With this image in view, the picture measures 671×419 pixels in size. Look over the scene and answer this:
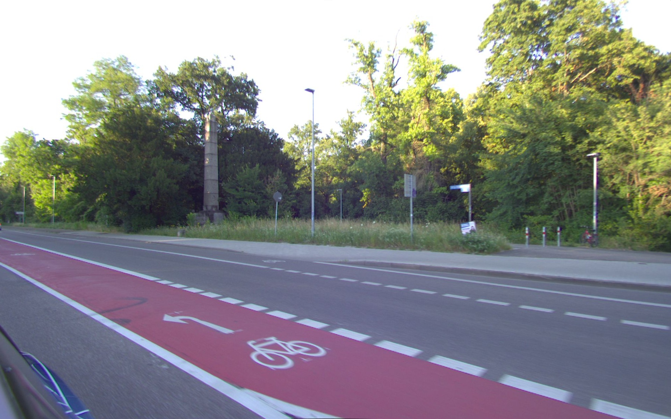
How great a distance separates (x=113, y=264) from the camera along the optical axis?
11.6 meters

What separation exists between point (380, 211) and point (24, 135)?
6957cm

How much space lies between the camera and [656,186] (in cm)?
1628

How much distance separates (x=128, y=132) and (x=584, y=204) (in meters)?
36.8

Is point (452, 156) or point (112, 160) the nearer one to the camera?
point (112, 160)

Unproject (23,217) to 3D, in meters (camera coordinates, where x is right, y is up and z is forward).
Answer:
(-69.06, -2.07, 78.51)

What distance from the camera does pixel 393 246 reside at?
16190 millimetres

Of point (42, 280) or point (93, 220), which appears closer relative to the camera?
point (42, 280)

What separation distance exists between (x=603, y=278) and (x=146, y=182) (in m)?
31.2

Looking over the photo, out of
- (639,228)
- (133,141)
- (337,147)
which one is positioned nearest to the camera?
(639,228)

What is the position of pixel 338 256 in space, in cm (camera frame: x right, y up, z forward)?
(34, -194, 1444)

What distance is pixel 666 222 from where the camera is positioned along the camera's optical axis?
16.5m

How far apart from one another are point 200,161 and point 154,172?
7.12 m

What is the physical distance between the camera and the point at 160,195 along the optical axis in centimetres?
3195

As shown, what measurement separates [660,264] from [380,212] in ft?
91.6

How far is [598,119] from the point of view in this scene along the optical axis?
729 inches

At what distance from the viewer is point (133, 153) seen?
31652 mm

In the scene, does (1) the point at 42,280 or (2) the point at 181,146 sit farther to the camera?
(2) the point at 181,146

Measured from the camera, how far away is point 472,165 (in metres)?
43.4

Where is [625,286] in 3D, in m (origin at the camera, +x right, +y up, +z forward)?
(6.86, -1.76, 8.10)

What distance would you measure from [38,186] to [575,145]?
91732 mm

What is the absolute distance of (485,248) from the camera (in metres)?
13.7

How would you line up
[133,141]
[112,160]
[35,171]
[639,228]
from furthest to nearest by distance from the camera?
[35,171], [133,141], [112,160], [639,228]
